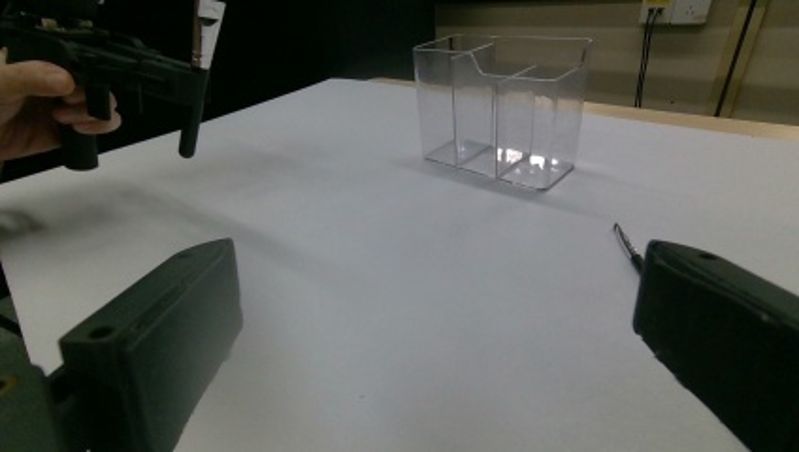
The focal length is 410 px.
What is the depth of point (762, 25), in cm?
113.0
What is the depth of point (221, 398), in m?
0.195
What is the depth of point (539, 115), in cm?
28.7
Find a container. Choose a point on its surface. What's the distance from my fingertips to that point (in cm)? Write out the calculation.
Where the fingertips would meet: pixel (431, 249), depth ≈ 11.2 cm
Container: pixel (500, 108), depth ≈ 30.5 cm
Ahead = object depth − fingertip depth = 30.5 − 11.2 = 19.3 cm
Right of the fingertips ≈ 6.7 cm
Down from the fingertips ≈ -9.4 cm
Total distance = √(ahead² + right² + down²) = √(19.3² + 6.7² + (-9.4)²) = 22.5 cm
